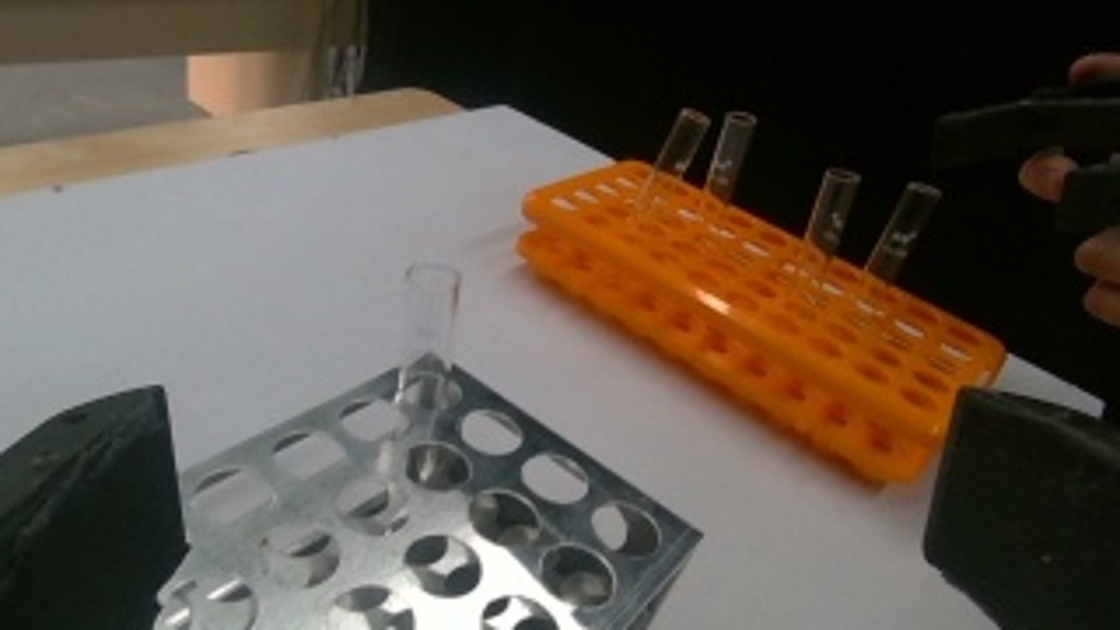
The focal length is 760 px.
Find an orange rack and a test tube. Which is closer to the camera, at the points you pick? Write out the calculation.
Orange rack: at (831, 351), depth ≈ 36.0 cm
Test tube: at (432, 281), depth ≈ 20.5 cm
Comparison: 20.5 < 36.0
Closer: test tube
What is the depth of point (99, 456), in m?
0.073
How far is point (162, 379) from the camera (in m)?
0.318
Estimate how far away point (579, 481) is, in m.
0.225
